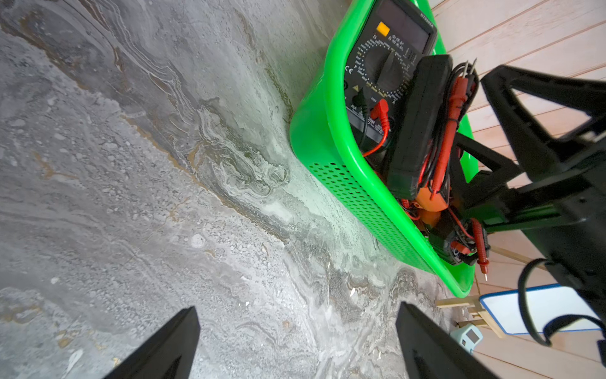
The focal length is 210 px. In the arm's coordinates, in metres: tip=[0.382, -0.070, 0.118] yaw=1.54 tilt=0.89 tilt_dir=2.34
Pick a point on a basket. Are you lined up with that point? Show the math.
Basket: at (325, 147)
Where the gripper would land if it went straight down: (214, 273)
Error right in the picture ≈ 0.065 m
Error up in the picture ≈ 0.097 m
Picture right, in the arm's axes = (cos(yaw), sin(yaw)) = (cos(1.54), sin(1.54)) = (0.031, 1.000)
Picture up, in the arm's axes = (-sin(yaw), cos(yaw)) = (-1.000, 0.031)
Move = error right · picture right + error up · picture up = 0.065 · (0.031, 1.000) + 0.097 · (-1.000, 0.031) = (-0.095, 0.068) m
Target = tip + move = (0.382, -0.070) + (-0.095, 0.068) = (0.287, -0.002) m
Distance to move = √((-0.095)² + 0.068²) = 0.117 m
Lined up (within 0.02 m)? 0.117 ≥ 0.02, so no
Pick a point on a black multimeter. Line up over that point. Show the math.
Black multimeter: at (398, 34)
Where the gripper would land if it went straight down: (214, 273)
Error right in the picture ≈ 0.139 m
Error up in the picture ≈ 0.214 m
Picture right, in the arm's axes = (cos(yaw), sin(yaw)) = (cos(1.54), sin(1.54)) = (0.031, 1.000)
Picture up, in the arm's axes = (-sin(yaw), cos(yaw)) = (-1.000, 0.031)
Move = error right · picture right + error up · picture up = 0.139 · (0.031, 1.000) + 0.214 · (-1.000, 0.031) = (-0.210, 0.146) m
Target = tip + move = (0.382, -0.070) + (-0.210, 0.146) = (0.172, 0.076) m
Distance to move = √((-0.210)² + 0.146²) = 0.256 m
Lined up before moving (within 0.02 m)? 0.256 ≥ 0.02, so no
